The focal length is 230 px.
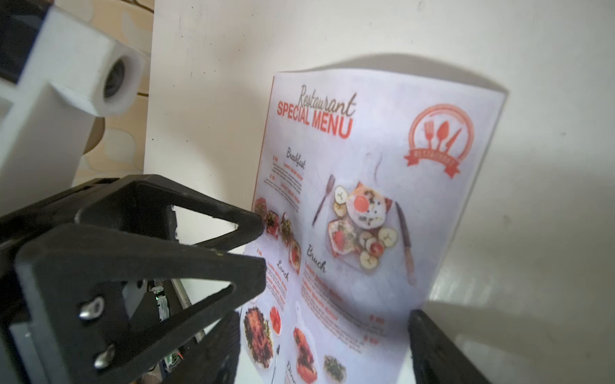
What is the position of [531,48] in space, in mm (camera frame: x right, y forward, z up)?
(68, 66, 40)

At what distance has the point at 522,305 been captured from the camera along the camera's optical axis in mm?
71

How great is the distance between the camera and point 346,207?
12.0 centimetres

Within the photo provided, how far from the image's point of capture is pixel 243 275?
0.124m

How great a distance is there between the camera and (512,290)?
0.073m

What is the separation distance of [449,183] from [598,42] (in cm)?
5.0

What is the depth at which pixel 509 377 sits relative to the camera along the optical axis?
7.4 cm

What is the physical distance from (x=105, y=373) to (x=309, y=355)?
0.096 metres

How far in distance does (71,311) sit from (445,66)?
0.526 ft

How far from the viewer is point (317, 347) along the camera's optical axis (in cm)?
13.8

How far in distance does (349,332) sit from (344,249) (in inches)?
1.58

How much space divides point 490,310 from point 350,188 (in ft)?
0.231

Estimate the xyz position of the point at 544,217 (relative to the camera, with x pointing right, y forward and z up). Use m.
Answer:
(0.072, 0.066, -0.007)

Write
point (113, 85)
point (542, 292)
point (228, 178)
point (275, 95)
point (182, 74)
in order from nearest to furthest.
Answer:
point (542, 292) → point (113, 85) → point (275, 95) → point (228, 178) → point (182, 74)

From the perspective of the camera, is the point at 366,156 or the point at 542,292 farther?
the point at 366,156

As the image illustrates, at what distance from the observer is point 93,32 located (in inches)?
4.41

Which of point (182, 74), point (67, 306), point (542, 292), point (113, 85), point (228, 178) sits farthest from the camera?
point (182, 74)

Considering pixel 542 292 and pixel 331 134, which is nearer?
pixel 542 292

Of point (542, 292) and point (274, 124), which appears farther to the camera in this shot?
point (274, 124)

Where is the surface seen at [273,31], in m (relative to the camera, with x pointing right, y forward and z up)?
(-0.023, 0.160, 0.101)

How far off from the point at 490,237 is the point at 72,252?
14.7 centimetres

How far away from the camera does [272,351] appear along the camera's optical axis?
0.171m

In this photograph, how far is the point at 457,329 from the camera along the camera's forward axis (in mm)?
85
